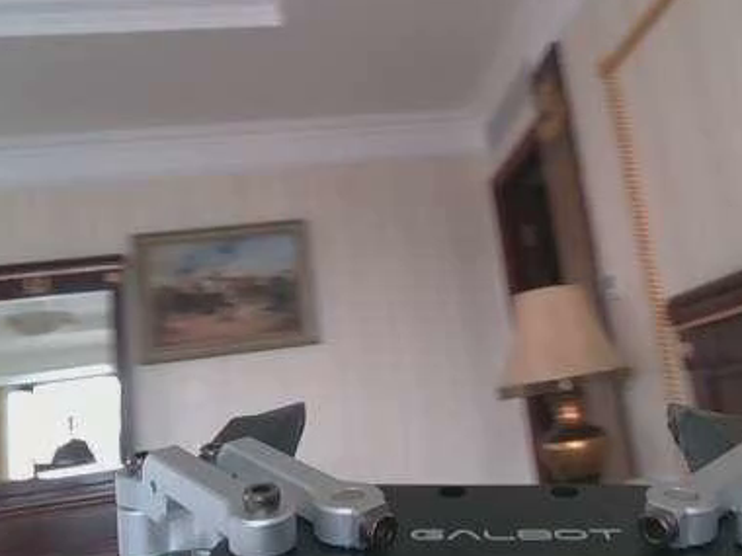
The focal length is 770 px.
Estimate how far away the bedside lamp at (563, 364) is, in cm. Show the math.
True size ≈ 57.3 cm
Edge pixels: (547, 467), (576, 286)
Size in pixels = √((576 - 547)² + (467 - 286)²) = 183 px
Depth = focal length × true size / size in pixels = 770 × 57.3 / 183 = 241.1 cm
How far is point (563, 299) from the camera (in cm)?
241.7
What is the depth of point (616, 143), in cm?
243.5
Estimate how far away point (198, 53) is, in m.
3.021
